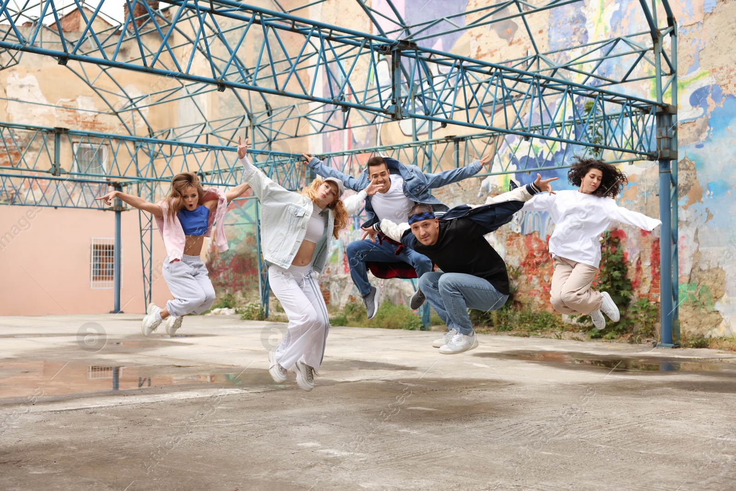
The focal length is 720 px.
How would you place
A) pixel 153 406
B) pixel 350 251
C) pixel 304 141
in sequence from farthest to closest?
pixel 304 141 → pixel 350 251 → pixel 153 406

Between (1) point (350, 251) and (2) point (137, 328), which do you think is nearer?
(1) point (350, 251)

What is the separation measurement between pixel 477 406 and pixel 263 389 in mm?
2252

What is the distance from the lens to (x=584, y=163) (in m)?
8.06

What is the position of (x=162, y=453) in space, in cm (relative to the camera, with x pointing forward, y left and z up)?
(462, 132, -134)

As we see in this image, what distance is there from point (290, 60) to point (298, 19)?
91cm

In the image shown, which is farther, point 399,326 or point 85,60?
point 399,326

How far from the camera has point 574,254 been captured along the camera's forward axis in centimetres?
794

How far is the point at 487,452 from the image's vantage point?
4.70 m

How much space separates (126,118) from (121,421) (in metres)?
23.5

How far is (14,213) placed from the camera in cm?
2458

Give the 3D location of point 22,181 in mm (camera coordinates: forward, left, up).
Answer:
(24453, 11793, 2181)

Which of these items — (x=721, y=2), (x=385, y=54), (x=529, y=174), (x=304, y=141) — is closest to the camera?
(x=385, y=54)

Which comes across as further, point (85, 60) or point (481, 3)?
point (481, 3)

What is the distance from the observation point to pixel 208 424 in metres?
5.55

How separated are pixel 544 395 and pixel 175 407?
349 cm

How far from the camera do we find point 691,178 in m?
13.5

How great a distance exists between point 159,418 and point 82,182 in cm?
2070

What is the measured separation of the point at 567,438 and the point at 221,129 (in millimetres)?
19521

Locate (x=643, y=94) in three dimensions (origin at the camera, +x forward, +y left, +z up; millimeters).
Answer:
(14688, -5650, 3101)

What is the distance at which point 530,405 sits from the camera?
6.48m

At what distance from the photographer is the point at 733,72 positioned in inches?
509

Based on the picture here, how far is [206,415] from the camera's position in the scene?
19.3 ft
